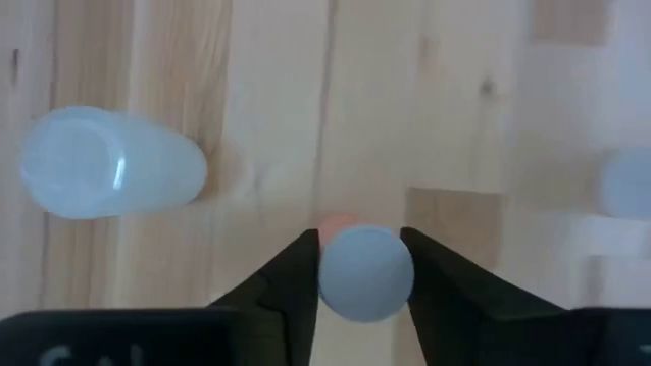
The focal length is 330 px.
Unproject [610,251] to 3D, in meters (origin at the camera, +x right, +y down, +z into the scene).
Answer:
(0.138, 0.033, 0.156)

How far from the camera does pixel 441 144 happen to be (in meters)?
0.154

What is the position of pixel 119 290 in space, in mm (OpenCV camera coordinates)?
(-95, 49, 151)

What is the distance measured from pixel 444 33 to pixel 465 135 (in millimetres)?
49

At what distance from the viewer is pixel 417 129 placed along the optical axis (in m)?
0.154

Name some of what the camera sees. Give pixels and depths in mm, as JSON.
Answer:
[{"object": "pale blue cap", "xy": [366, 274], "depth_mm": 87}]

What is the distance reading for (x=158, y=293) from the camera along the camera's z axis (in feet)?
0.497

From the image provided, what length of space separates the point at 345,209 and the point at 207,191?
64 mm

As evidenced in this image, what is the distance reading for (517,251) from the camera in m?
0.155

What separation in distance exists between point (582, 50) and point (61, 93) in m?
0.243

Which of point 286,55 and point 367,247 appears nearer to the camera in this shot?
point 367,247

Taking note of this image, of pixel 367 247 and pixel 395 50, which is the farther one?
pixel 395 50

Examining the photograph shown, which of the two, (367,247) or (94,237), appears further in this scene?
(94,237)

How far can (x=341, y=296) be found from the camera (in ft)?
0.283

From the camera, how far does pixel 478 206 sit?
15.5cm

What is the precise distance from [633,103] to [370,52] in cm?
12.9

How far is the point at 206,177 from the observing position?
0.490ft

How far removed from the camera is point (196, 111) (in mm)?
152
